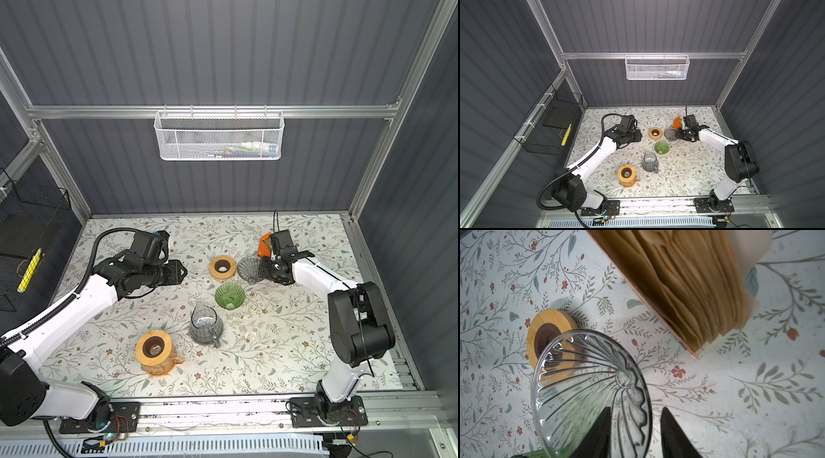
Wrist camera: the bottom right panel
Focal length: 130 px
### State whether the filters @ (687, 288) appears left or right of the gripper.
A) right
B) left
A)

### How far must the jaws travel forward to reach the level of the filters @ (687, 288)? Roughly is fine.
2 cm

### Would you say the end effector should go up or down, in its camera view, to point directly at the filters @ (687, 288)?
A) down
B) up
B)

